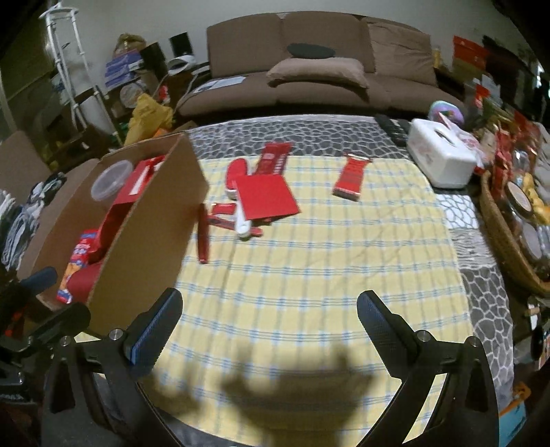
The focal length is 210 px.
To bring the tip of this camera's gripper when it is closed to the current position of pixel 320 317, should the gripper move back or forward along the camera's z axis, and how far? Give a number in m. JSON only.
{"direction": "forward", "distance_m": 0.121}

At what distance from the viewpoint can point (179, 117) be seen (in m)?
1.115

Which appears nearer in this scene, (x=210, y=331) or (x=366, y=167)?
(x=210, y=331)

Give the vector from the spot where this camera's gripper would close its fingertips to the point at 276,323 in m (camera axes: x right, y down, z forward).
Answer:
(0.007, 0.086, 0.124)

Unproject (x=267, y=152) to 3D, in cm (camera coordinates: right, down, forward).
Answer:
(-0.7, -17.9, 48.1)

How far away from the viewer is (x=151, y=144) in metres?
0.349

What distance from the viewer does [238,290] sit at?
289 millimetres

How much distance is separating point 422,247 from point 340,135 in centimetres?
37.3

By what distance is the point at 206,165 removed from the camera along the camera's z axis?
496mm

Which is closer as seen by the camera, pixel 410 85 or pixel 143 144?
pixel 143 144

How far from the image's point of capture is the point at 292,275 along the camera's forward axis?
0.962 ft

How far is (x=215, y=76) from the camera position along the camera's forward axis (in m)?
1.334

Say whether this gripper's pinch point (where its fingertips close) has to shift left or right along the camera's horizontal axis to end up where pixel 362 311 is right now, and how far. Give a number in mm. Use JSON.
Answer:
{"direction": "right", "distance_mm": 49}

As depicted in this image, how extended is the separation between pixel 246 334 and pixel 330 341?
107 mm

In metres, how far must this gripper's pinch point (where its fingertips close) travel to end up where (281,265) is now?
0.178

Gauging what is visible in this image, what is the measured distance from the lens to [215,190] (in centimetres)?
42.9

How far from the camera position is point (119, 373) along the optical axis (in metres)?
0.044

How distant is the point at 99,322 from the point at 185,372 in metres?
0.133

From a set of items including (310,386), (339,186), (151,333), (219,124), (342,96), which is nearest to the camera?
(151,333)

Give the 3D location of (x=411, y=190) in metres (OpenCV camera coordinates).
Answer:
(0.289, -0.077, 0.359)

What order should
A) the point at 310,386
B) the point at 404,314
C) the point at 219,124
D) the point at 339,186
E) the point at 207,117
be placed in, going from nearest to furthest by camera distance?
the point at 310,386 < the point at 404,314 < the point at 339,186 < the point at 219,124 < the point at 207,117

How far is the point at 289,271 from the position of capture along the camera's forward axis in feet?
0.975

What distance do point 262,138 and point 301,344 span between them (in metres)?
0.508

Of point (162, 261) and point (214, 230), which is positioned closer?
point (162, 261)

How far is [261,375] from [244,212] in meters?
0.244

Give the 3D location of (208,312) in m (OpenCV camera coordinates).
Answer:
(-0.085, 0.116, 0.270)

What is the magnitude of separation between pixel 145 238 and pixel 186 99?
3.889ft
